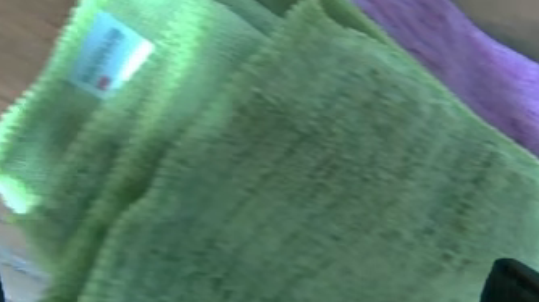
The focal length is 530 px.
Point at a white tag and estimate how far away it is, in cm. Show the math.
Location: (115, 49)
Opposite edges: (86, 89), (127, 27)
Size in pixels = √((127 − 86)² + (89 − 27)²) = 74 px
True size ≈ 2.0 cm
Distance = focal length × true size ÷ size in pixels = 530 × 2.0 ÷ 74 = 14.3 cm
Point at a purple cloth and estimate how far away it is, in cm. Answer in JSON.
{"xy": [525, 99], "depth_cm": 19.0}
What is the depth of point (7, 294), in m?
0.168
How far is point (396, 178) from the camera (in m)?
0.136
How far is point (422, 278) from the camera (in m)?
0.137
